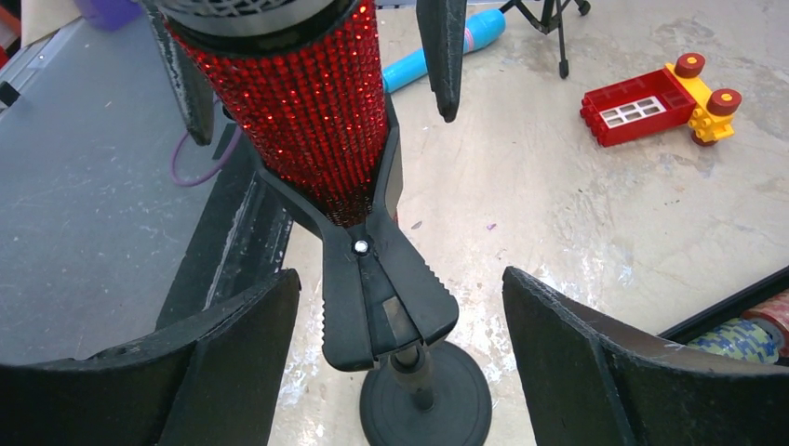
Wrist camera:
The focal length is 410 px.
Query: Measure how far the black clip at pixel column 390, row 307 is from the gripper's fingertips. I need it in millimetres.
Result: 27 millimetres
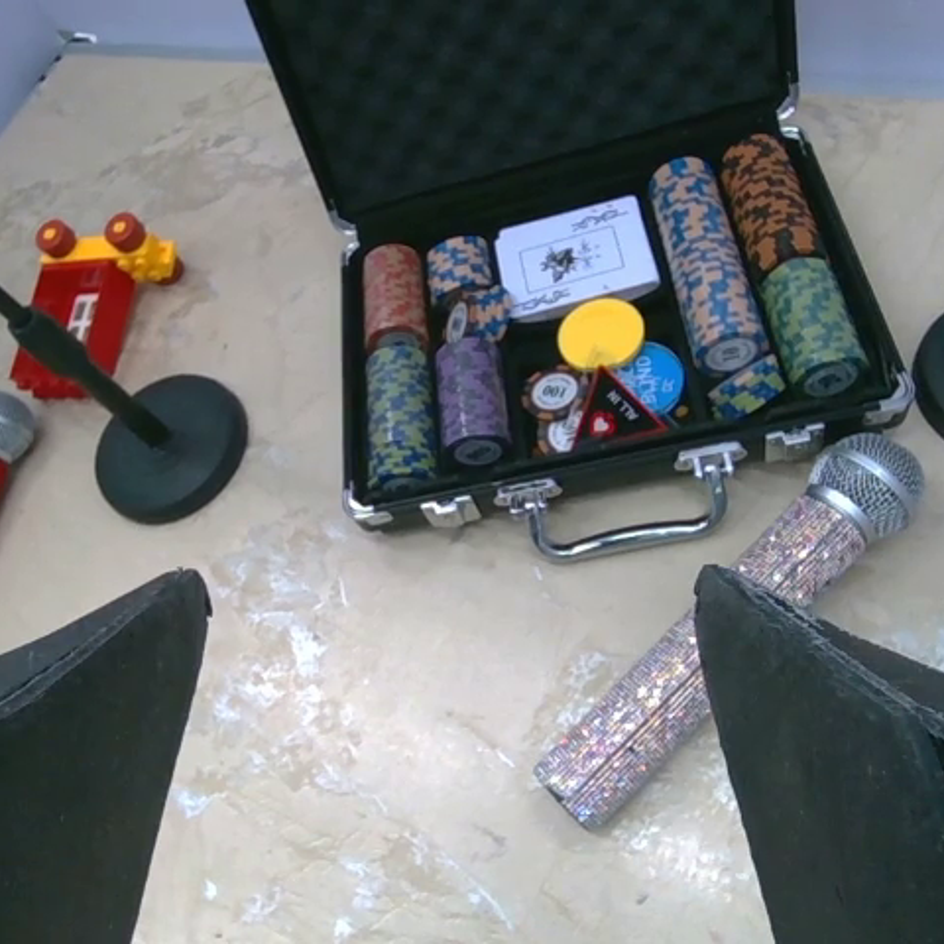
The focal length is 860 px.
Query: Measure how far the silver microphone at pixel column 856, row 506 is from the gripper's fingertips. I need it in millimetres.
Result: 308 millimetres
